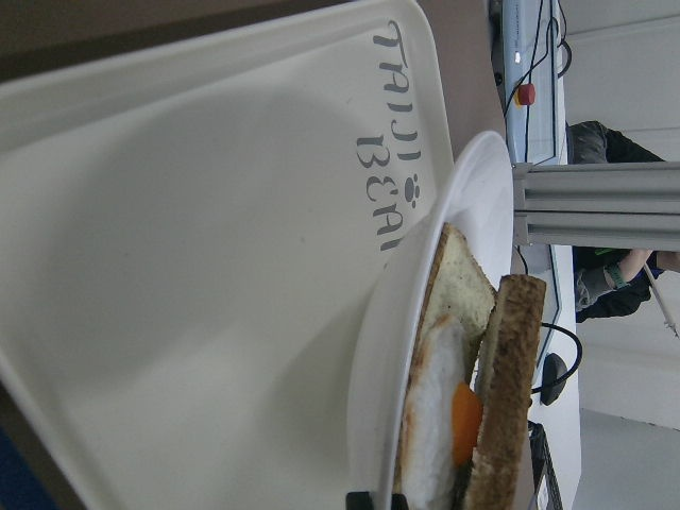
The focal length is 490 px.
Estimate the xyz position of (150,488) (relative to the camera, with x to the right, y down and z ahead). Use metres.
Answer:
(-0.065, 0.078, 0.168)

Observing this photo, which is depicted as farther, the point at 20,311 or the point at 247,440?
the point at 247,440

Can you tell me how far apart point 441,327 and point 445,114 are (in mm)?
188

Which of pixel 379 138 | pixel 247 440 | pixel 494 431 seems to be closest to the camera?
pixel 494 431

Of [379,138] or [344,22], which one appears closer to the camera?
[344,22]

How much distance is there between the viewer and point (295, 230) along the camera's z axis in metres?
0.219

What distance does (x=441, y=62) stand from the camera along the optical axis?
327mm

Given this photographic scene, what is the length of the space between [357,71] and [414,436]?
0.577ft

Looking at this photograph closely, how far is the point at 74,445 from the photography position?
0.142 metres

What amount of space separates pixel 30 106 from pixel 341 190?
0.143m

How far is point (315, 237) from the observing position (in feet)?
0.757

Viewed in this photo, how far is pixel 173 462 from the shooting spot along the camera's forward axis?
17.5 cm

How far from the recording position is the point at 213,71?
0.582 ft

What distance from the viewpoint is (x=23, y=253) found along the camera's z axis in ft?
0.432

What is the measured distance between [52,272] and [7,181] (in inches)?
1.05

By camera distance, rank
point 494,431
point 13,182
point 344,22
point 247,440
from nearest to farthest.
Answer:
point 13,182
point 494,431
point 247,440
point 344,22

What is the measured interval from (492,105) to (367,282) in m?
0.226

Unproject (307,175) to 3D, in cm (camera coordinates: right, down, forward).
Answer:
(-1.5, -3.7, 22.3)

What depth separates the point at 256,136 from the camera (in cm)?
19.7

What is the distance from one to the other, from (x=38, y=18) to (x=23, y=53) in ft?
0.036

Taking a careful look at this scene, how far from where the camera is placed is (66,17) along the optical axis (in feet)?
0.451

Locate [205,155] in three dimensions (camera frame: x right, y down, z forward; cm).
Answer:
(-4.8, -3.7, 17.7)

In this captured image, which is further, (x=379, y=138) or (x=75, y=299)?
(x=379, y=138)
